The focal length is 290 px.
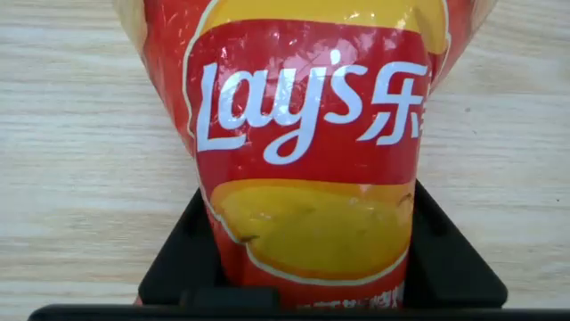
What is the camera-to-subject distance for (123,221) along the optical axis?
16.0 centimetres

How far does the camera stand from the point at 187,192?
6.40 inches

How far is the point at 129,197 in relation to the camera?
0.532ft

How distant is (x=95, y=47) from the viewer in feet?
0.597

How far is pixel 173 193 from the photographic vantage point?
0.533 ft

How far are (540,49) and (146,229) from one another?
0.257m

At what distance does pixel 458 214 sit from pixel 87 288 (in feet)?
0.667

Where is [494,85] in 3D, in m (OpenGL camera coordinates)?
(0.127, 0.047, -0.175)

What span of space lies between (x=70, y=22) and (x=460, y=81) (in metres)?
0.247

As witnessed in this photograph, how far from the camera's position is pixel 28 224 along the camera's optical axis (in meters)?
0.160

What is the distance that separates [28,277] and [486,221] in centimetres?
24.9

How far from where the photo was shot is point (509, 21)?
0.601ft

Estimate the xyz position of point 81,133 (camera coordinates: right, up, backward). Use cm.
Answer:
(-11.9, 1.7, -17.0)

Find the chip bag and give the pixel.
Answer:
(303, 152)

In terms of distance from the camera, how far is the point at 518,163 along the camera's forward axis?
6.62 inches
